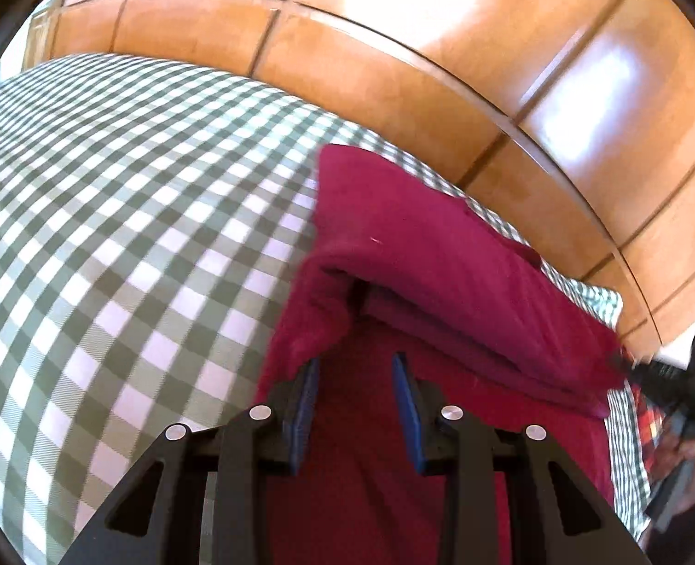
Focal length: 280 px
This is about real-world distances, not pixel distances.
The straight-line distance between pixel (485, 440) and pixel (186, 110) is 311 millimetres.
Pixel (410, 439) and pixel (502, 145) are 452 millimetres apart.
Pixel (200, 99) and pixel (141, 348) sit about 255 millimetres from each other.
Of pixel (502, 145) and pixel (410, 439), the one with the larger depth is pixel (502, 145).
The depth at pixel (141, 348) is 101 millimetres.
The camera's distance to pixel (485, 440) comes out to 61 millimetres.
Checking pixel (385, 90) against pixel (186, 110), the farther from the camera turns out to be pixel (385, 90).
